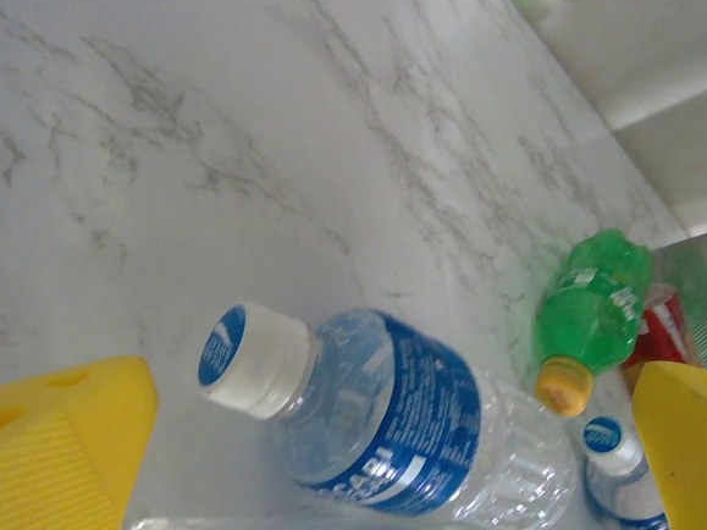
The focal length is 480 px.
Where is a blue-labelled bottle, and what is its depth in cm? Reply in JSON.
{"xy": [386, 425], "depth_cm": 13.9}
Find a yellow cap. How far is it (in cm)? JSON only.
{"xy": [565, 380], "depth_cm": 27.2}
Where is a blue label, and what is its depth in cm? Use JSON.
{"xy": [416, 462], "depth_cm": 14.6}
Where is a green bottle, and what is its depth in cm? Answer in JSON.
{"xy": [590, 310], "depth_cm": 30.0}
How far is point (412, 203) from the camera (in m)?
0.274
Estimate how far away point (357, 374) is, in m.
0.151
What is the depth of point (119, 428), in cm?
8.4
